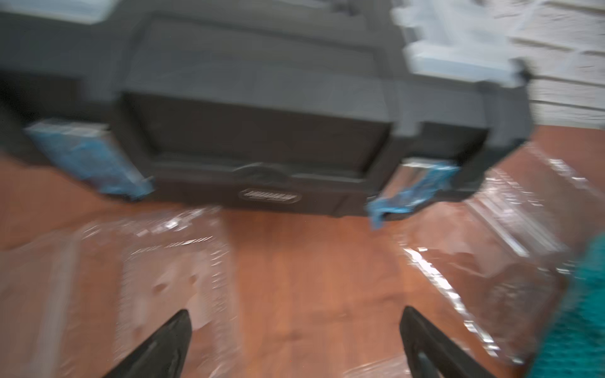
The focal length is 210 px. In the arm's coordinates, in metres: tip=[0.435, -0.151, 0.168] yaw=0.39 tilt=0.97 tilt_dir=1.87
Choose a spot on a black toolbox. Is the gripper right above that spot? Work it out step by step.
Black toolbox: pixel (255, 115)
Where the gripper would land: (281, 312)
Offset right in the image ≈ -0.029 m
Offset up in the image ≈ 0.097 m
Image right, in the arm's axes = (cos(yaw), sin(yaw)) = (cos(0.39), sin(0.39)) = (0.925, 0.380)
Image up, in the arm's axes = (-sin(yaw), cos(yaw)) = (-0.380, 0.925)
Move = offset right · image right + offset up · image up = -0.029 · (0.925, 0.380) + 0.097 · (-0.380, 0.925) = (-0.064, 0.079) m
Target = tip + move = (0.435, -0.151) + (-0.064, 0.079) = (0.371, -0.072) m
Length of the move = √((-0.064)² + 0.079²) = 0.102 m
Lined up (within 0.02 m)? 0.102 ≥ 0.02, so no
